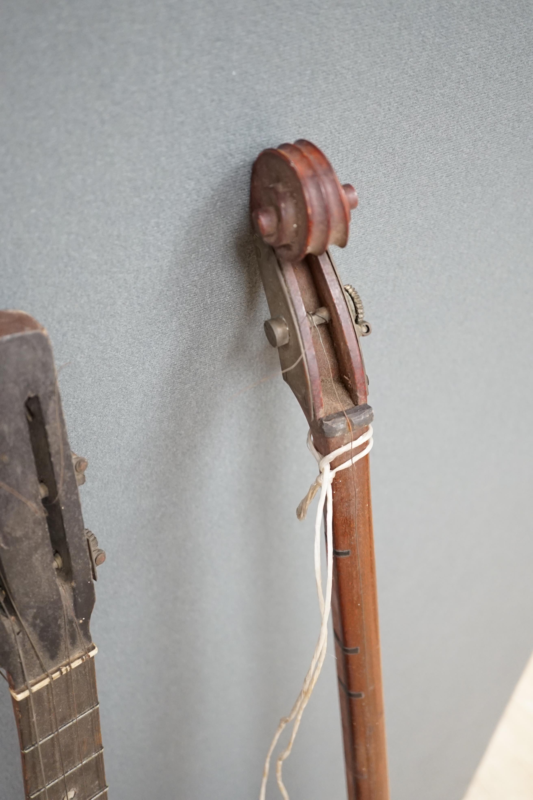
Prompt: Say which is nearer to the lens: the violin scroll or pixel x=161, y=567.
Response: the violin scroll

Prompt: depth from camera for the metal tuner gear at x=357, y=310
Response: 22.4 inches

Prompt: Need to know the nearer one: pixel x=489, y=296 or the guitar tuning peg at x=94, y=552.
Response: the guitar tuning peg at x=94, y=552

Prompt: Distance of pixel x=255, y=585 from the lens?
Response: 29.4 inches

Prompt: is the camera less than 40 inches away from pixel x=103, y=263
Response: yes

